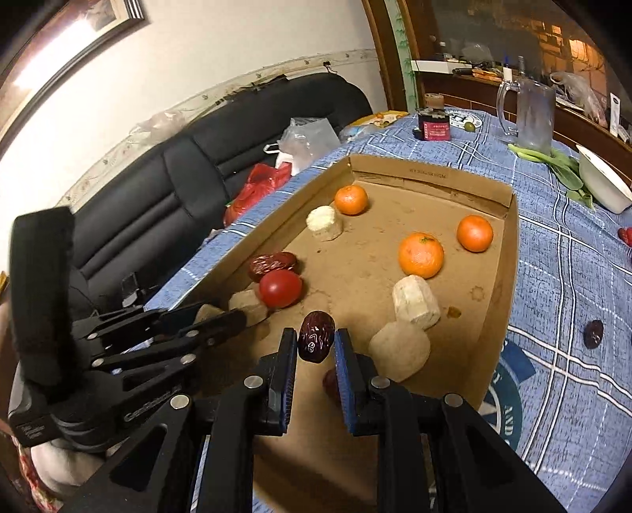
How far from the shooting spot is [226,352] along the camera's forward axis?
0.582 ft

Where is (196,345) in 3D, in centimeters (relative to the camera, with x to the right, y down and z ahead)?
(-6.4, 4.0, 11.9)

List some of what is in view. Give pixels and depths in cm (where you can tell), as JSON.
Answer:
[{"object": "white bowl", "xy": [602, 184]}, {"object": "glass jug", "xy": [531, 115]}, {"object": "jar", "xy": [435, 124], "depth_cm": 30.9}, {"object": "dark red date", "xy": [316, 341], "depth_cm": 11.7}]

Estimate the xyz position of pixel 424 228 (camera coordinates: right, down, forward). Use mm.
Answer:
(106, -42, 210)

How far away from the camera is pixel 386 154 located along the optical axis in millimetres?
317

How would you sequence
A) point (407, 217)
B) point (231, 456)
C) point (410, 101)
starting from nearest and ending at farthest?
point (231, 456) < point (407, 217) < point (410, 101)

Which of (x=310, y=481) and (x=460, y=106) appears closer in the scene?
(x=310, y=481)

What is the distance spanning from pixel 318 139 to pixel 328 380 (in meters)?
0.71

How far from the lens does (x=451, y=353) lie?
0.13 meters

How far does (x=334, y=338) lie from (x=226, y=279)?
0.419 ft

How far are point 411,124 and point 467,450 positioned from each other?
1.701ft

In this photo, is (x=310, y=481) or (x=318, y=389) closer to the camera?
(x=310, y=481)

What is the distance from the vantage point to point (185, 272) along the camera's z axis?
0.24 metres

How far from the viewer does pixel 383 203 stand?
0.25 m

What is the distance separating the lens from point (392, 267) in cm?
19.0

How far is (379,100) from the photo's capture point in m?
1.25

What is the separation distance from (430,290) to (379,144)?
0.927ft

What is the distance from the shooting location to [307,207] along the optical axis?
25.3cm
